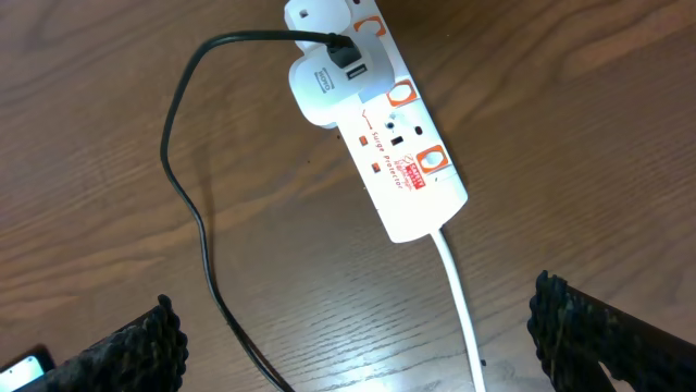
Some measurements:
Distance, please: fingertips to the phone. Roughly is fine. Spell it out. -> four hundred seven millimetres
